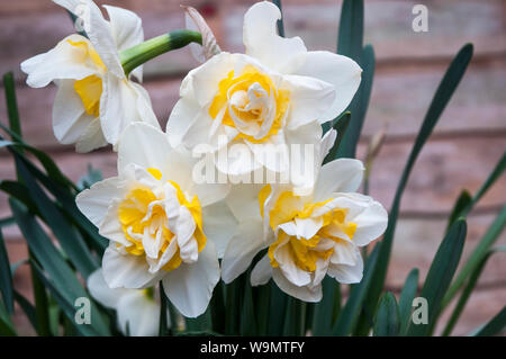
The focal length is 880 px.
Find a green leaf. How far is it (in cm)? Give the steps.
Position in the image: (418, 145)
Endpoints: (360, 325), (468, 44)
Size in pixels = sqrt((468 - 360)^2 + (325 - 44)^2) = 301 px
Physical size: about 16.5 cm
Depth = focal length * physical size / size in pixels = 880 * 16.5 / 301 = 48.2 cm
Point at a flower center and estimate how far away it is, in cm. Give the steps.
Position in the image: (155, 221)
Endpoints: (124, 198), (199, 251)
Size in pixels = sqrt((199 - 124)^2 + (251 - 198)^2) = 92 px
Physical size: about 3.8 cm
Depth = focal length * physical size / size in pixels = 880 * 3.8 / 92 = 36.3 cm
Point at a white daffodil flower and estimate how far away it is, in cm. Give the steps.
Position in the image: (160, 222)
Endpoints: (124, 132), (196, 314)
Size in pixels = sqrt((196 - 124)^2 + (314 - 132)^2) = 196 px
Physical size: about 8.1 cm
Depth = focal length * physical size / size in pixels = 880 * 8.1 / 196 = 36.4 cm
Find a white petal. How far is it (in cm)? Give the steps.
Position in the image: (330, 74)
Endpoints: (303, 53), (352, 97)
Size in pixels = sqrt((352 - 303)^2 + (97 - 53)^2) = 66 px
Physical size: about 2.8 cm
Depth = focal length * physical size / size in pixels = 880 * 2.8 / 66 = 37.3 cm
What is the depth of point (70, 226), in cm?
50.7
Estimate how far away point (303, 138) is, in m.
0.355
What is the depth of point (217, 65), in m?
0.353
